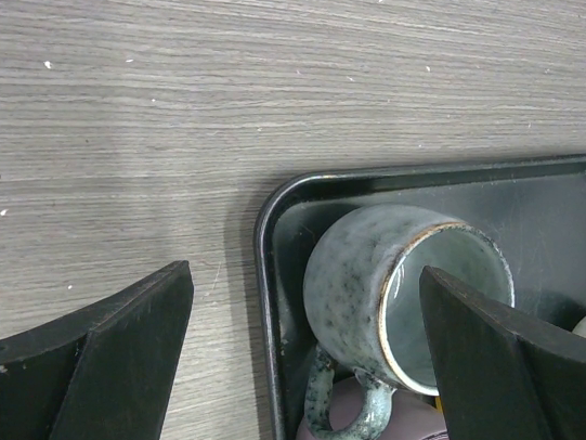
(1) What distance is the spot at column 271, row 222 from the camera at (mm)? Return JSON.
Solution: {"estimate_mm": 231}
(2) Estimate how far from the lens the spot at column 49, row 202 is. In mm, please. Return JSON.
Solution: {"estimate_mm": 207}
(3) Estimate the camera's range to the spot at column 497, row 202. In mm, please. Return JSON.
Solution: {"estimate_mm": 309}
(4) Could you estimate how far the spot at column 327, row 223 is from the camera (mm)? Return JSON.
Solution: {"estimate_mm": 259}
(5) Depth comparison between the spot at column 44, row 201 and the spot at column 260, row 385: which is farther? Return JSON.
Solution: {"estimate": "spot at column 260, row 385"}
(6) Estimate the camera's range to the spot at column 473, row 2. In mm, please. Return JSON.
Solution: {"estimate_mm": 296}
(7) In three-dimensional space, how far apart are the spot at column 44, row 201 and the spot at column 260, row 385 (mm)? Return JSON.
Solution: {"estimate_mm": 152}
